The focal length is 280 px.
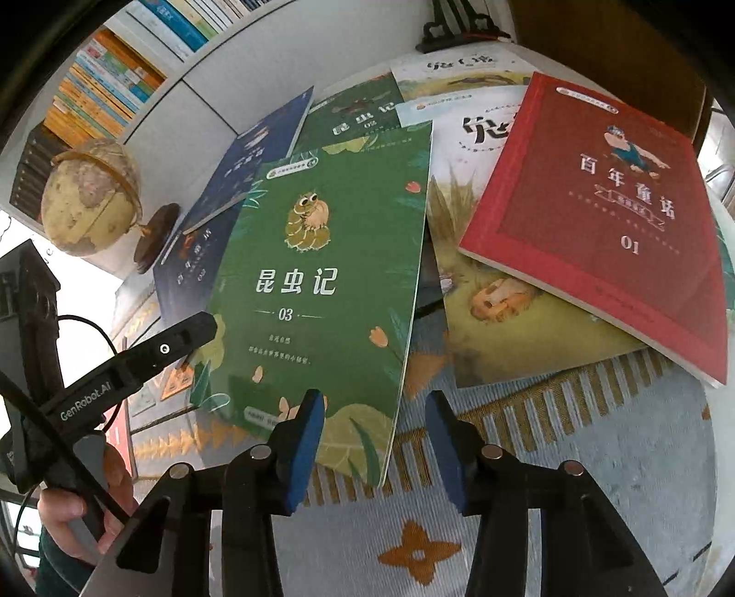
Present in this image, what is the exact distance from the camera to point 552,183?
0.11 meters

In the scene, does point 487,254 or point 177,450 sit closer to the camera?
point 487,254

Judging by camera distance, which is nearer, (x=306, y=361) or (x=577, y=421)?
(x=577, y=421)

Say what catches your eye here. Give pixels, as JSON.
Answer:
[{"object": "red book", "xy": [611, 221]}, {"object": "globe", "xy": [87, 198]}]

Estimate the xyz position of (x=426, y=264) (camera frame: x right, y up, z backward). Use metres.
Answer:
(0.031, 0.033, -0.151)

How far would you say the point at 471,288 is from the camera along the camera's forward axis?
0.408ft

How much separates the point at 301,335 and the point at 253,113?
40.8 cm

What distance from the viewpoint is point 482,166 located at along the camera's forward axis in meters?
0.14

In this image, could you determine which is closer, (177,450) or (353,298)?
(353,298)

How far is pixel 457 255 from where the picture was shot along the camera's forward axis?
5.15 inches

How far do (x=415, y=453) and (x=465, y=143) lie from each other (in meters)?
0.18

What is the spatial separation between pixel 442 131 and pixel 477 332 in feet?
0.46

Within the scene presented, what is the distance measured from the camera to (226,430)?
178mm

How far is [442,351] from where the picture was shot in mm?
138

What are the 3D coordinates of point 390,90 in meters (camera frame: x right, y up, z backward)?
(0.020, 0.244, -0.220)

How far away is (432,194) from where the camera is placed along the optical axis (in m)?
0.14

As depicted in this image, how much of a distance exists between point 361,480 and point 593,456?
11.7cm

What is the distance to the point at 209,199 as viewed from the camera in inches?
11.04
